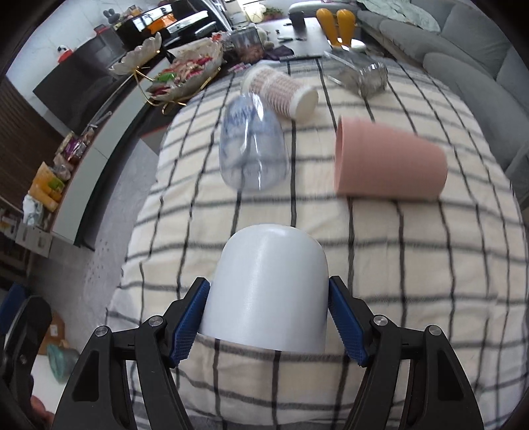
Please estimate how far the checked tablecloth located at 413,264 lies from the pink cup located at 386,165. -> 9.4 cm
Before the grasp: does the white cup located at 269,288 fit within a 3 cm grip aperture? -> nope
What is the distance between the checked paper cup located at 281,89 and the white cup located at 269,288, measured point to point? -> 23.9 cm
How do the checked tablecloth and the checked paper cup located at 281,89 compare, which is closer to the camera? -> the checked tablecloth
